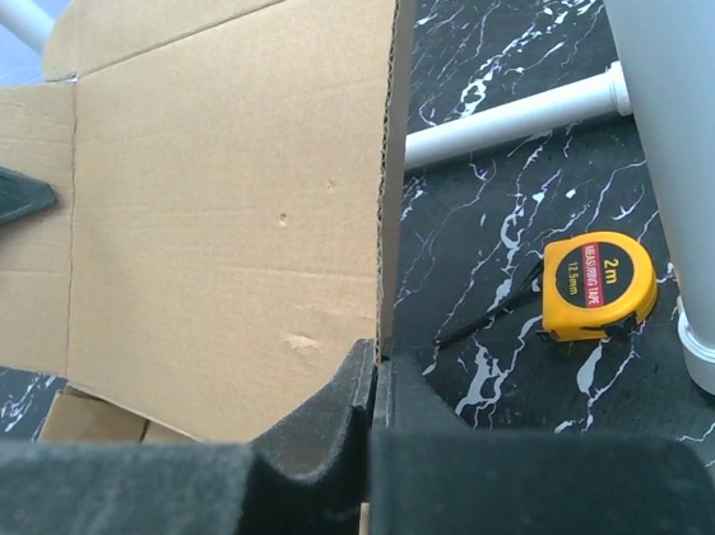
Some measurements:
Prompt: In a right-to-left scan of the image, is the tape measure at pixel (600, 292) met before or after the midpoint?
[A] after [B] before
Response: [B]

Prompt: If the tape measure were shoved to the left across the picture, would it head toward the middle or the edge?
[A] the middle [B] the edge
Response: [A]

